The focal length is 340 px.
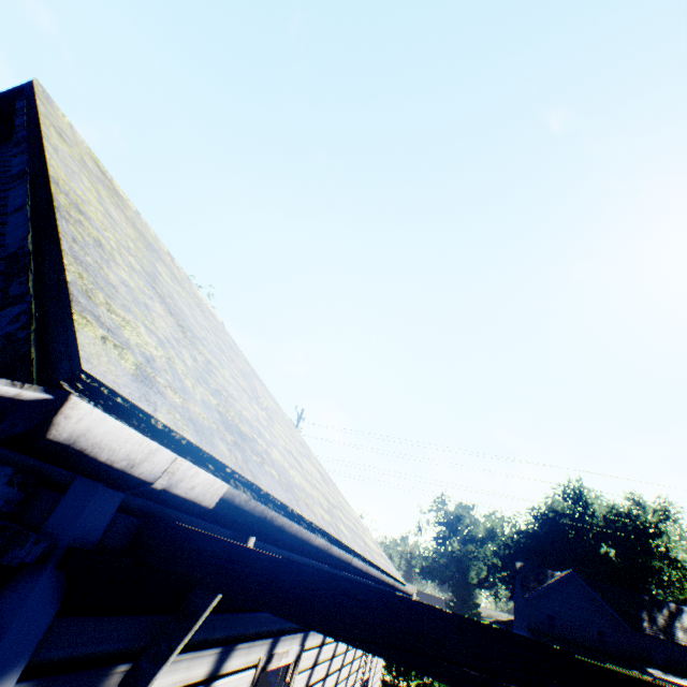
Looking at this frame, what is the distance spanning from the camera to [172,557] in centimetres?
134

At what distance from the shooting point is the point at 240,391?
367cm

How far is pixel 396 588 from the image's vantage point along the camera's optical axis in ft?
20.9

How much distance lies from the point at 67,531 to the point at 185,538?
0.39 meters

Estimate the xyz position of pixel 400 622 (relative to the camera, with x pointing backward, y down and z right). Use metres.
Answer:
(-1.07, 0.87, 0.18)

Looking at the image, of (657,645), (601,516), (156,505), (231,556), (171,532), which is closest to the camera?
(231,556)

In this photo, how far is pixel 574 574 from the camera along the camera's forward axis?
42.1 metres

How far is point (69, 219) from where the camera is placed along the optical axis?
1.79m

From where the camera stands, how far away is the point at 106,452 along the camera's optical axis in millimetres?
835

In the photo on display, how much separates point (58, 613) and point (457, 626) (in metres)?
1.33

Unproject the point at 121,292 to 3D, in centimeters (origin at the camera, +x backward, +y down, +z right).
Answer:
(-181, -27, -117)

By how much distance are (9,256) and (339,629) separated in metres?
2.20

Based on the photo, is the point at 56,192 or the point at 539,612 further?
the point at 539,612

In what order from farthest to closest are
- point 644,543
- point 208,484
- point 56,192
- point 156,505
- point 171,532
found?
point 644,543 > point 56,192 > point 156,505 > point 171,532 > point 208,484

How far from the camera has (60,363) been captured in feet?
3.15

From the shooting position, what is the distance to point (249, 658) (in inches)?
94.1

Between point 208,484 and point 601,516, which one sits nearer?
point 208,484

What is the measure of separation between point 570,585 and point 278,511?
56.4 m

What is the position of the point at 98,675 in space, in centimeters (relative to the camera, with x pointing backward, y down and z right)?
(-133, 129, -95)

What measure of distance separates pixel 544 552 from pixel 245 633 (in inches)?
2748

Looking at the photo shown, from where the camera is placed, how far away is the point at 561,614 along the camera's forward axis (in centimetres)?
4059

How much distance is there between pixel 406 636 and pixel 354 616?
0.17 metres

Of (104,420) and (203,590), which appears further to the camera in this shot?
(203,590)
